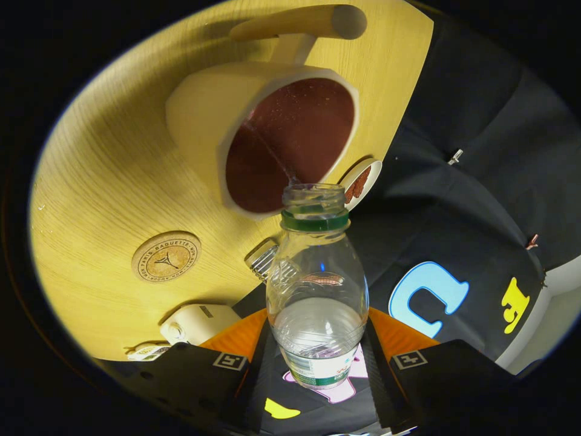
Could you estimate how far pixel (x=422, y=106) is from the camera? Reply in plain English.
The range from the camera to pixel (x=422, y=106) is 60.2 cm.

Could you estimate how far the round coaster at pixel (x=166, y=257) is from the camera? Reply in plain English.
The range from the camera to the round coaster at pixel (x=166, y=257) is 19.2 cm.

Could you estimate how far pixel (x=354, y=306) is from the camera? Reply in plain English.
The range from the camera to pixel (x=354, y=306) is 8.9 cm.

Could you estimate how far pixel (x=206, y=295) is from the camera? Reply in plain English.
The range from the camera to pixel (x=206, y=295) is 33.3 cm.

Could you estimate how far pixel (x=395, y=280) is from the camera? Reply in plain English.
The range from the camera to pixel (x=395, y=280) is 55.2 cm.

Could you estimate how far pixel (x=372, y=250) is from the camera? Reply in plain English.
The range from the camera to pixel (x=372, y=250) is 61.2 cm.

